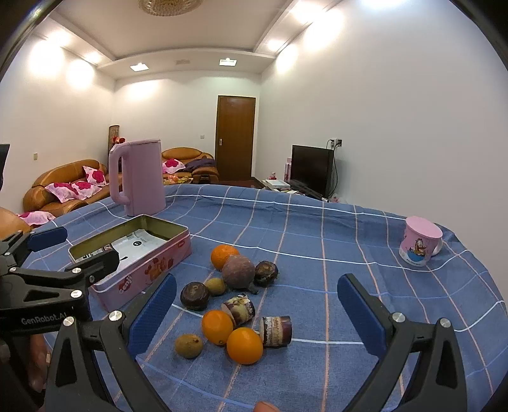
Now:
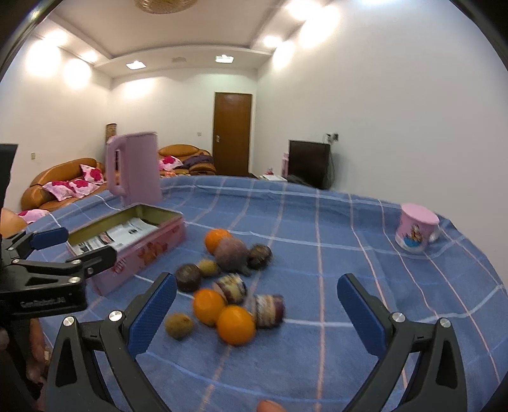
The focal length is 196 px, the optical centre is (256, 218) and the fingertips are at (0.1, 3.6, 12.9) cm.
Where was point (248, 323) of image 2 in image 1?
[256, 342]
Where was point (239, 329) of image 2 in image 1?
[248, 348]
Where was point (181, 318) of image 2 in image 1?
[191, 338]
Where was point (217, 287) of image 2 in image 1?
[225, 308]
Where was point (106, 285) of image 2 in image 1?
[113, 302]
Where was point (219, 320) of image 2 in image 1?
[228, 340]
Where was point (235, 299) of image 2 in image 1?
[243, 320]
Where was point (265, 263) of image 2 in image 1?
[272, 280]
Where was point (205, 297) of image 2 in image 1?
[214, 317]
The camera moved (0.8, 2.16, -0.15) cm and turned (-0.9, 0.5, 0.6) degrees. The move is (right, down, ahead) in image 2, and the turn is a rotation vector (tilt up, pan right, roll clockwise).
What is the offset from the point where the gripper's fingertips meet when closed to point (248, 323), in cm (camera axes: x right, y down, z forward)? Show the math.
In image 1: (256, 342)
Lens distortion: too large to triangulate
Depth by eye: about 15.8 cm
Right of the camera: about -0.7 cm
Down from the camera: about 9.5 cm
From the fingertips = (right, down, depth) - fingertips = (-0.7, 9.5, 15.8) - (0.1, 3.6, 12.9) = (-0.8, 5.9, 2.9) cm
Between the fingers? no
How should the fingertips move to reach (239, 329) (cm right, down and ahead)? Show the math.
In image 1: (248, 348)
Lens distortion: too large to triangulate
Depth by eye: about 15.3 cm
Right of the camera: about -1.4 cm
Down from the camera: about 9.9 cm
From the fingertips = (right, down, depth) - fingertips = (-1.4, 9.9, 15.3) - (0.1, 3.6, 12.9) = (-1.5, 6.3, 2.4) cm
Between the fingers? no
